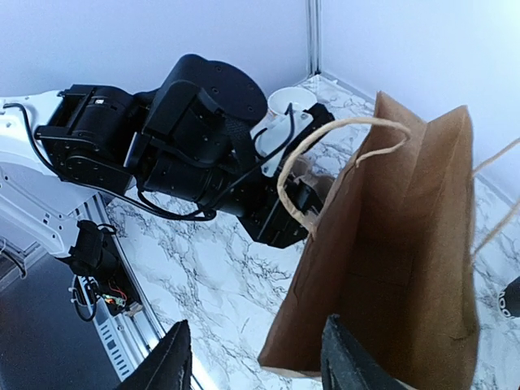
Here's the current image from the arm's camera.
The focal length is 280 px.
[INFO] the bag @ (385,264) offset from gripper (L/R): right by 210 mm
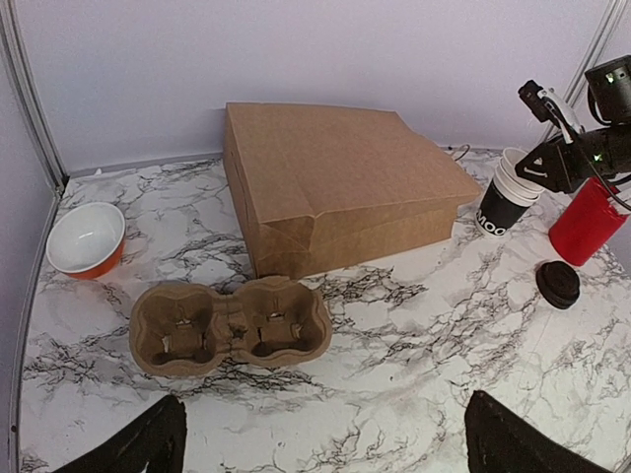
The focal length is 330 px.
[INFO] the orange bowl @ (84,245) offset from gripper (L/R): left by 328 mm
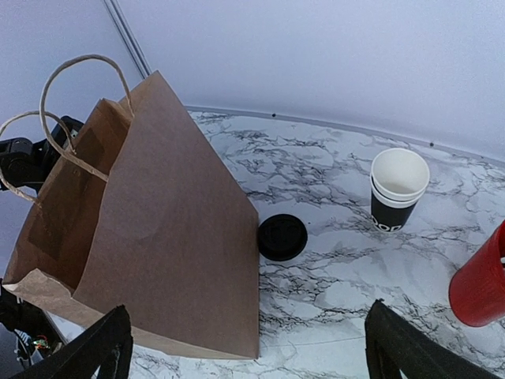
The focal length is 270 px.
[INFO] the bag @ (156,240) offset from gripper (L/R): left by 69 mm
